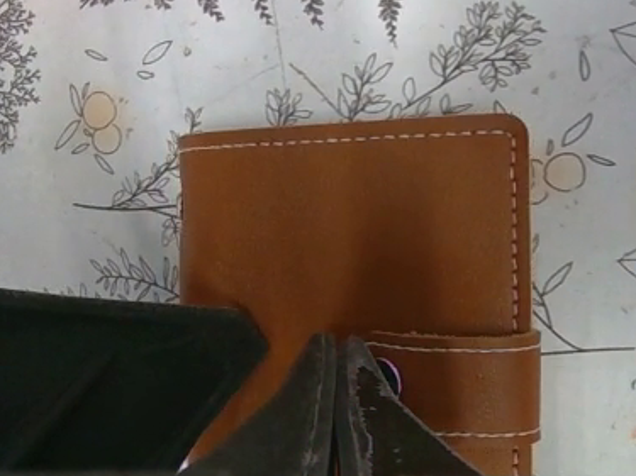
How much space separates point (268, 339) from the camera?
159 millimetres

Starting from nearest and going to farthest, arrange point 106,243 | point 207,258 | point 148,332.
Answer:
point 148,332 → point 207,258 → point 106,243

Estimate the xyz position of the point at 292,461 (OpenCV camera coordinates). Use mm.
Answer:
(-3, 26, 84)

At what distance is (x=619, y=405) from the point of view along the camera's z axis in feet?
0.484

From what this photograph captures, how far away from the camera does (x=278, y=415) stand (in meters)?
0.100

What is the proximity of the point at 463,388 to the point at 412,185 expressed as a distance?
4.1cm

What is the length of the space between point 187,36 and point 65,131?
4.2cm

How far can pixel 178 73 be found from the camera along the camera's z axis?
0.597ft

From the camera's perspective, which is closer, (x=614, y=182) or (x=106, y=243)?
(x=614, y=182)

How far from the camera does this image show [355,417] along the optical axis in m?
0.100

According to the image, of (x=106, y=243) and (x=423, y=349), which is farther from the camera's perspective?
(x=106, y=243)

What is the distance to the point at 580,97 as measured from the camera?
149mm

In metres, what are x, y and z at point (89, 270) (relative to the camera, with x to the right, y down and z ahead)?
(-0.060, 0.009, 0.193)

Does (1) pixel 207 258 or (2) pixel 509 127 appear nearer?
(2) pixel 509 127

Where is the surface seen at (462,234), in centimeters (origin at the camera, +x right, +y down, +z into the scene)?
(2.8, -0.1, 14.3)

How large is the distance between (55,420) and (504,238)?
8.8 cm

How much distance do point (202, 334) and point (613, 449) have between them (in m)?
0.088

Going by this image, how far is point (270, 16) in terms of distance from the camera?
0.173 meters

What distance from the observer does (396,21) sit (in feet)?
0.532

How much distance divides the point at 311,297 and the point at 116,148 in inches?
2.74

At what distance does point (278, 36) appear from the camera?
0.172 m

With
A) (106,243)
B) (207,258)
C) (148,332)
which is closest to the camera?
(148,332)

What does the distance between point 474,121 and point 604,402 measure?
6.4 centimetres
